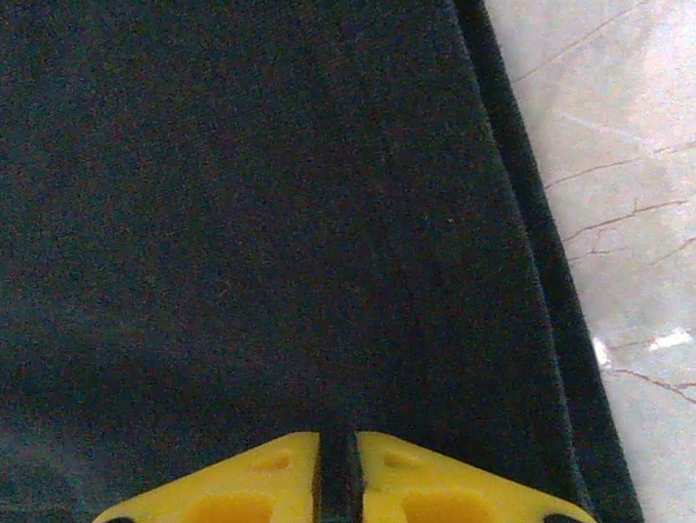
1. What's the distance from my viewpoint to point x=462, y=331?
about 0.093 m
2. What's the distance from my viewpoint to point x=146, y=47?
about 0.093 m
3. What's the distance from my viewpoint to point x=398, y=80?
about 0.085 m
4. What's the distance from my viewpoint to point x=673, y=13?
about 0.076 m
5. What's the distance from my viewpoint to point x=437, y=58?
about 0.083 m
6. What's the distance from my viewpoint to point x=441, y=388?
about 0.097 m
